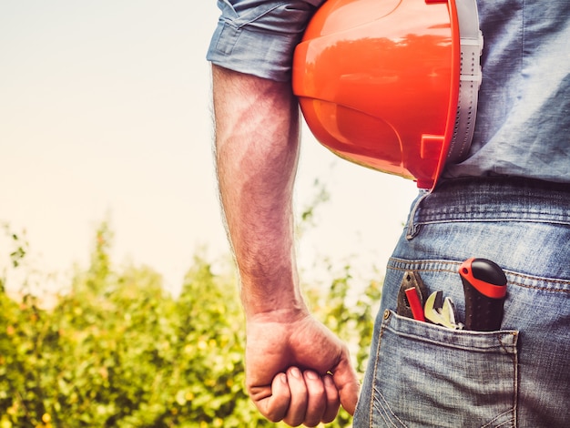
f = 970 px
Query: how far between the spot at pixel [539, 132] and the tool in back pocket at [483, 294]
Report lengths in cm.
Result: About 18.0cm
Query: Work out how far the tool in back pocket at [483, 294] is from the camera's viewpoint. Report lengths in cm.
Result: About 99.2cm
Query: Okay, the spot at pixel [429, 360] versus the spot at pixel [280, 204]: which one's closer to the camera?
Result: The spot at pixel [429, 360]
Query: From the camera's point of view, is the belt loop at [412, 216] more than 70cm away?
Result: Yes
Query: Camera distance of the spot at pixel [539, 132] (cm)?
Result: About 101.1cm
